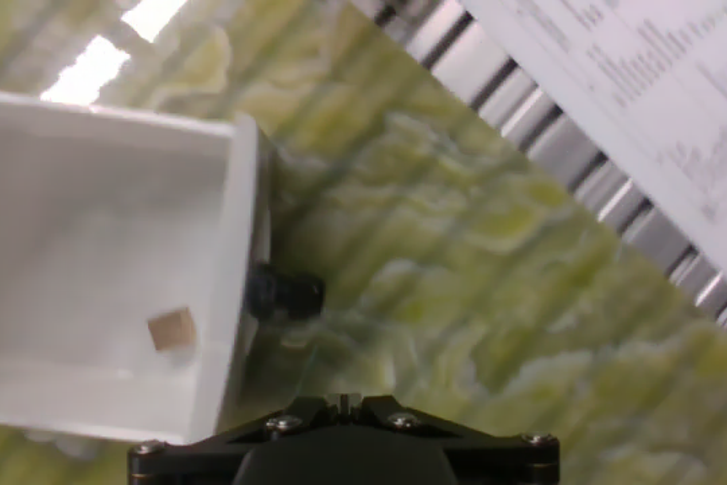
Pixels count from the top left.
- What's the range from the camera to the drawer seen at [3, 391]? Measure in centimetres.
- Approximately 32.9 cm
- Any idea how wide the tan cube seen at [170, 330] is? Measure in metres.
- Approximately 0.026 m
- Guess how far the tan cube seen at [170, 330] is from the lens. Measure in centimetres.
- Approximately 37.1 cm
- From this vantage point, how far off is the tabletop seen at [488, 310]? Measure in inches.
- Approximately 14.7 in
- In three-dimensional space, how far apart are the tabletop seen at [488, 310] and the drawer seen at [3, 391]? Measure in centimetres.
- Approximately 27.7 cm
